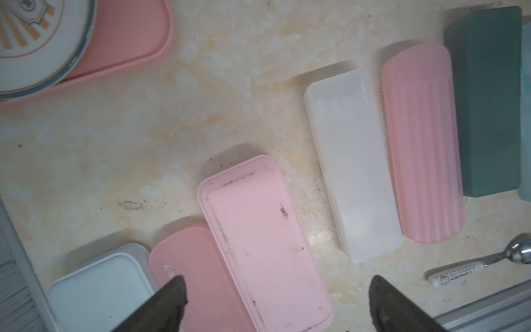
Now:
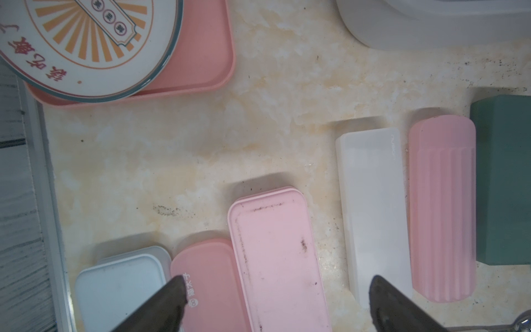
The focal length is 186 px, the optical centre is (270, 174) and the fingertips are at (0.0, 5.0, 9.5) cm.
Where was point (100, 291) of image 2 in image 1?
[77, 299]
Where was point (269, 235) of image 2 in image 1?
[245, 208]
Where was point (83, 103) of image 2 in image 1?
[7, 100]
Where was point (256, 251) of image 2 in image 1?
[235, 227]
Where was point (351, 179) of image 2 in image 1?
[325, 134]
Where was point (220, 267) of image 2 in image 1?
[201, 251]
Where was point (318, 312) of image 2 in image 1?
[310, 276]
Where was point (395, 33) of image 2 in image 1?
out of view
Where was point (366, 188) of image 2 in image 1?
[341, 141]
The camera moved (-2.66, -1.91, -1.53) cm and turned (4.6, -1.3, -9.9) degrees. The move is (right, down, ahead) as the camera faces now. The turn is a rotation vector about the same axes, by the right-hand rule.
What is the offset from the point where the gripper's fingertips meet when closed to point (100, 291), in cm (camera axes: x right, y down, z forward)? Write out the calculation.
Match in image 1: (77, 299)
Lens distortion: small
Corrected for the turn = (77, 299) rotated by (-4.6, 1.3, 9.9) degrees = (56, 282)
Shift in x = 56 - 100 = -44 px
Pixels from centre = 56 - 270 = -214 px
Depth = (focal length * move right - pixels from centre * move ahead) / shift = (186 * (-2.66) - (-214) * (-1.53)) / (-44) = (-494.76 - 327.42) / (-44) = -822.18 / (-44) = 18.7 cm
Right of the camera: about -17.3 cm
Down from the camera: about 11.0 cm
Offset = (right, down, depth) - fingertips = (-17.3, 11.0, 18.7) - (0.0, 5.0, 9.5) = (-17.3, 6.0, 9.2) cm
Between the fingers? no
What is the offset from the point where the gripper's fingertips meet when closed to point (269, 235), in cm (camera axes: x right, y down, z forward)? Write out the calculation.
Match in image 1: (245, 208)
Lens distortion: small
Corrected for the turn = (245, 208) rotated by (-4.6, 1.3, 9.9) degrees = (242, 219)
Shift in x = 242 - 269 = -27 px
Pixels from centre = 242 - 270 = -28 px
Depth = (focal length * move right - pixels from centre * move ahead) / shift = (186 * (-2.66) - (-28) * (-1.53)) / (-27) = (-494.76 - 42.84) / (-27) = -537.6 / (-27) = 19.9 cm
Right of the camera: about -0.2 cm
Down from the camera: about 6.1 cm
Offset = (right, down, depth) - fingertips = (-0.2, 6.1, 19.9) - (0.0, 5.0, 9.5) = (-0.2, 1.1, 10.4) cm
Between the fingers? no
